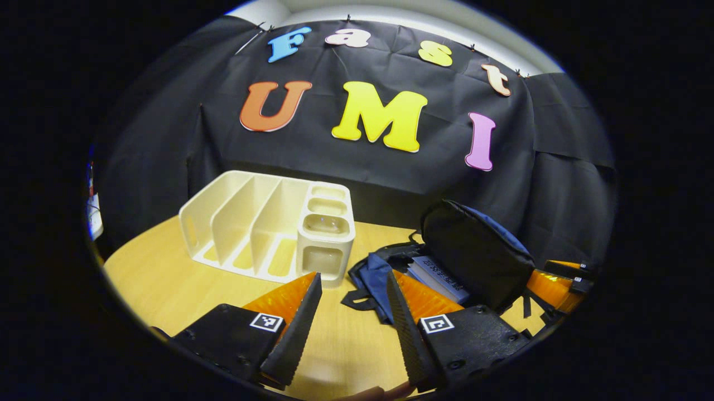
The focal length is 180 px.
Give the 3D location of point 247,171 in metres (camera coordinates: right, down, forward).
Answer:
(-0.441, -0.148, 0.603)

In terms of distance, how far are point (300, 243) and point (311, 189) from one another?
0.586 ft

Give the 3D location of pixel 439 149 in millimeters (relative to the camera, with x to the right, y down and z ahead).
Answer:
(329, -242, 614)

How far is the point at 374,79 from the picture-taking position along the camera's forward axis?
54.5 centimetres

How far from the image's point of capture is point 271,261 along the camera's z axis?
334 millimetres

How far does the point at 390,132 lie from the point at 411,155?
0.412 feet

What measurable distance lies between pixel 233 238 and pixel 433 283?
0.437 metres

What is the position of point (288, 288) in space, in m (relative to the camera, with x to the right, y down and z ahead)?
(-0.048, 0.068, 0.104)

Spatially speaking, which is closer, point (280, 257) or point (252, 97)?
point (280, 257)

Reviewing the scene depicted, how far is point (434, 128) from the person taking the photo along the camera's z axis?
59.8 centimetres

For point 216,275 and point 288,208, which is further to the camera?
point 288,208

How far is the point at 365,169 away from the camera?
633 millimetres

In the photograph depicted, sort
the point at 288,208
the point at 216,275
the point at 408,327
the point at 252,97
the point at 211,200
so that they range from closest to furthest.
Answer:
1. the point at 408,327
2. the point at 216,275
3. the point at 211,200
4. the point at 288,208
5. the point at 252,97

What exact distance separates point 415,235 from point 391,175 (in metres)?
0.279

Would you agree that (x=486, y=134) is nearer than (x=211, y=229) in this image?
No

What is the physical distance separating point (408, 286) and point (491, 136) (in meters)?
0.814

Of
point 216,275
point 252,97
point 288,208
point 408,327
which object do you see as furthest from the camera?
point 252,97

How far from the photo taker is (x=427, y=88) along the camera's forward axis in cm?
54.9

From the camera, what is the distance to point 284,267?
330mm

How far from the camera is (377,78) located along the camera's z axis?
543 mm

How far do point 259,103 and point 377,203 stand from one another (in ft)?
2.277

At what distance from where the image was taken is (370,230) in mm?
622

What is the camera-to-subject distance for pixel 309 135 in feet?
1.960
